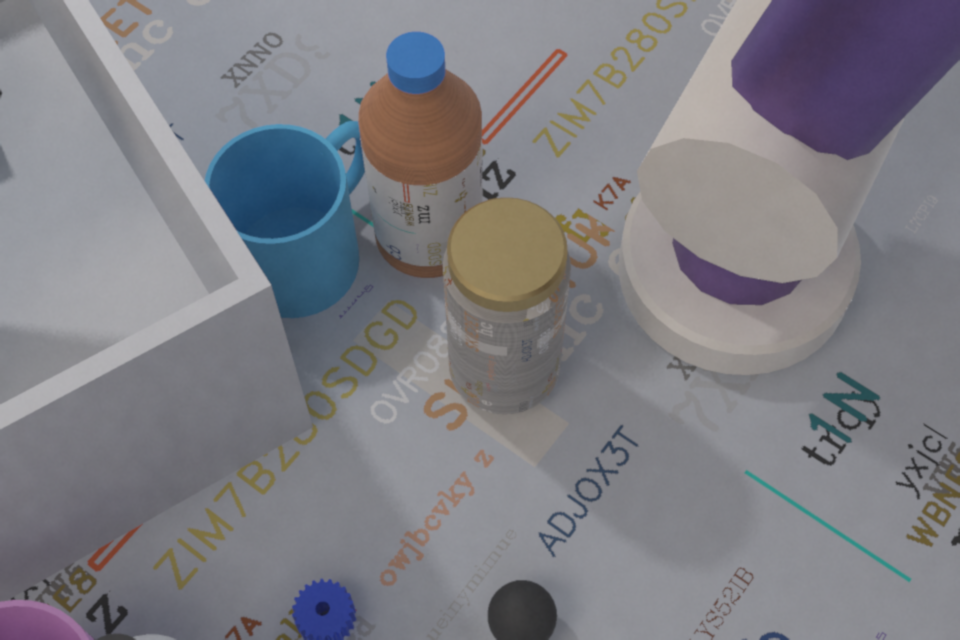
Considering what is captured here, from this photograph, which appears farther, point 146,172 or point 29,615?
point 146,172

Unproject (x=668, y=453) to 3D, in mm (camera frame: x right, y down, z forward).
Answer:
(108, 76, 769)

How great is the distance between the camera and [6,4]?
0.920 m

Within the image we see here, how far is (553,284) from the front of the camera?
664mm

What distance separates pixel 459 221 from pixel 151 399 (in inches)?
6.87

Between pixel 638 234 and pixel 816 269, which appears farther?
pixel 638 234

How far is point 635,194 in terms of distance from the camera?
0.850 metres

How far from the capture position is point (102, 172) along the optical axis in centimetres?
85.6

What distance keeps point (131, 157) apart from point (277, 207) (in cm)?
9.3

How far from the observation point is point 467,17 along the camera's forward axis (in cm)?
91.6

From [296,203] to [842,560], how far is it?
0.387 meters

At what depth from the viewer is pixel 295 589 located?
2.407ft

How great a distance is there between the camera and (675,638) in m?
0.720

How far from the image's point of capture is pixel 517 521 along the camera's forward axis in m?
0.751

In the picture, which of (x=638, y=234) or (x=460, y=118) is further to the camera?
(x=638, y=234)

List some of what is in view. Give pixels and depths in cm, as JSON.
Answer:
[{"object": "gear", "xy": [320, 603], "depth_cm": 71.4}, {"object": "jar", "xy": [506, 304], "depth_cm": 66.1}]

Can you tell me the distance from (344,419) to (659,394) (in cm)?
18.4

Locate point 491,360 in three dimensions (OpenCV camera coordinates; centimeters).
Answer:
(0.6, 2.1, 71.3)
